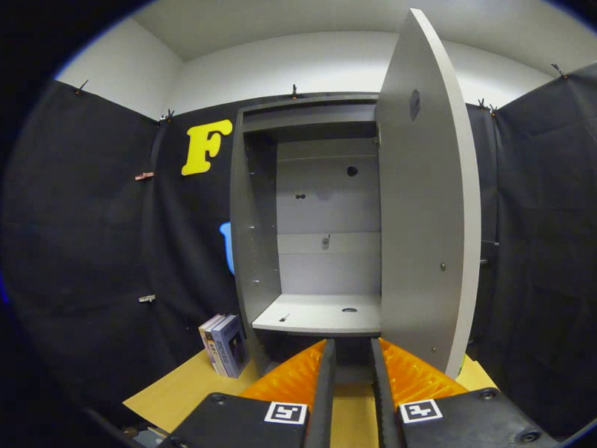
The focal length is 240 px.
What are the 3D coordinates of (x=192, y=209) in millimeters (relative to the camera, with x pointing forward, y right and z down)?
(1031, -485, -79)

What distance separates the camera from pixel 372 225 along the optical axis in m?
0.750

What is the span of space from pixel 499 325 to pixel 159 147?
197.5cm

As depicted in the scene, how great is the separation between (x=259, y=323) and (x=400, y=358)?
0.517m

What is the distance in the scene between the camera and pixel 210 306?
3.189 feet

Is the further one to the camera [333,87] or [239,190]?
[333,87]

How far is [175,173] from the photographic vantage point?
41.99 inches

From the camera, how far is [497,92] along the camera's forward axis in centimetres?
85.5

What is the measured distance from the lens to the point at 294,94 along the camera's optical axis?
978mm

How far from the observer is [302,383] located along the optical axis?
0.289 ft

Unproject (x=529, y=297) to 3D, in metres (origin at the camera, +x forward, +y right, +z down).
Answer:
(0.598, 0.900, 0.332)

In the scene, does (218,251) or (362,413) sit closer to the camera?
(362,413)

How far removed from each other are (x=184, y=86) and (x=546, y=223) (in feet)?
6.712

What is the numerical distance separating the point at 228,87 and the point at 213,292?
118.6 cm

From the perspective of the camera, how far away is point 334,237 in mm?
776

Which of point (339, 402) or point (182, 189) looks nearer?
point (339, 402)

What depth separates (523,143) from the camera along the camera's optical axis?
66.3cm

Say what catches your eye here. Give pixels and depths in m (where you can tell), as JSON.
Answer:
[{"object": "shelf", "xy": [318, 314], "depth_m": 0.591}, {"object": "shoe cabinet", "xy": [255, 228], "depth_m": 0.650}, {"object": "tan floor board", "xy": [185, 395]}]
